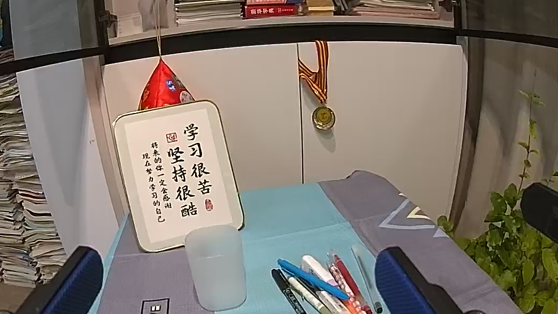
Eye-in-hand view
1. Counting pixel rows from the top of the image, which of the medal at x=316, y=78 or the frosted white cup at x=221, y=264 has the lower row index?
the medal
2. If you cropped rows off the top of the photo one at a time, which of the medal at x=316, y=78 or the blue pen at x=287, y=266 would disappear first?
the medal
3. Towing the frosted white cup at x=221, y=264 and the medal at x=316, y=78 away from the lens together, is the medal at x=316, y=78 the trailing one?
no
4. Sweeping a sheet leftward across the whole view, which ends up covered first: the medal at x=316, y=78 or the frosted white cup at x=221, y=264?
the medal
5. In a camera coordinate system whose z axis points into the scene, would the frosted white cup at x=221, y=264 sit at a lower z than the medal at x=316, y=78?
yes
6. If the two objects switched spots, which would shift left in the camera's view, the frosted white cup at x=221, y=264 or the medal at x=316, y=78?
the medal
